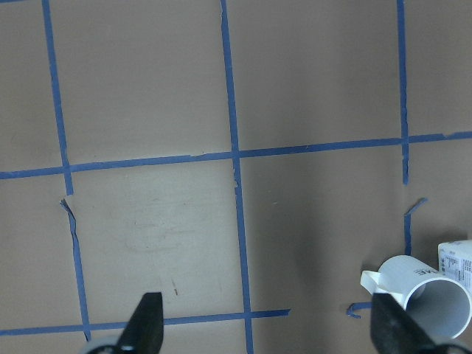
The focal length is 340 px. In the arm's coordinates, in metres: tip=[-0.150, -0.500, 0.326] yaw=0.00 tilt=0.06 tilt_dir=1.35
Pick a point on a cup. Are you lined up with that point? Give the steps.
Cup: pixel (435, 300)
Where the gripper would land: (245, 207)
Offset right in the image ~ 0.254 m
Offset up in the image ~ -0.131 m
Image right, in the arm's axes = (cos(yaw), sin(yaw)) = (cos(0.00), sin(0.00)) = (1.000, 0.000)
Image up, in the arm's axes = (-sin(yaw), cos(yaw)) = (0.000, 1.000)
Move = offset right * image right + offset up * image up = 0.254 * (1.000, 0.000) + (-0.131) * (0.000, 1.000) = (0.254, -0.131) m
Target = tip + move = (-0.150, -0.500) + (0.254, -0.131) = (0.104, -0.631) m
Distance to move = sqrt(0.254**2 + (-0.131)**2) = 0.286 m
Lined up (within 0.02 m)? 0.286 >= 0.02, so no
